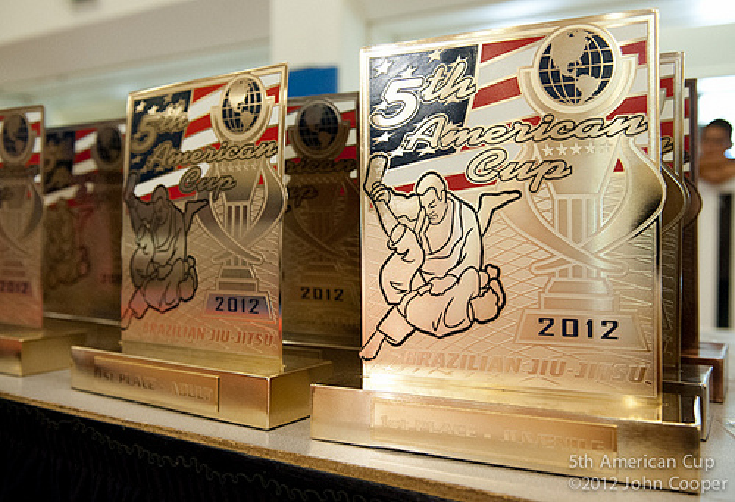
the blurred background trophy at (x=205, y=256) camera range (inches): 19.2
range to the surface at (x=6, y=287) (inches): 23.6
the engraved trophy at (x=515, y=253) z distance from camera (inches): 16.0
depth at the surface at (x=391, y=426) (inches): 16.2
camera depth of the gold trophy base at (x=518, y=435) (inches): 15.1
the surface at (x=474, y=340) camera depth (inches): 16.2
